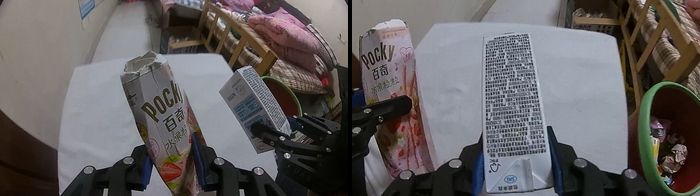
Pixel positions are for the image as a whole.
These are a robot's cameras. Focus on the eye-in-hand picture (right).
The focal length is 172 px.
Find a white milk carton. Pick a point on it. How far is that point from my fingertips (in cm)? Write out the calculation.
Where the fingertips would meet: at (519, 135), depth ≈ 12.9 cm
White milk carton: at (512, 91), depth ≈ 10.7 cm
Forward = object depth − fingertip depth = 10.7 − 12.9 = -2.2 cm
Right of the fingertips ≈ -0.5 cm
Down from the fingertips ≈ -3.4 cm
Distance = √(forward² + right² + down²) = √((-2.2)² + (-0.5)² + (-3.4)²) = 4.1 cm
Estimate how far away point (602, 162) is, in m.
0.229
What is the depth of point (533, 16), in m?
1.231
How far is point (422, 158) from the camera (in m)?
0.143
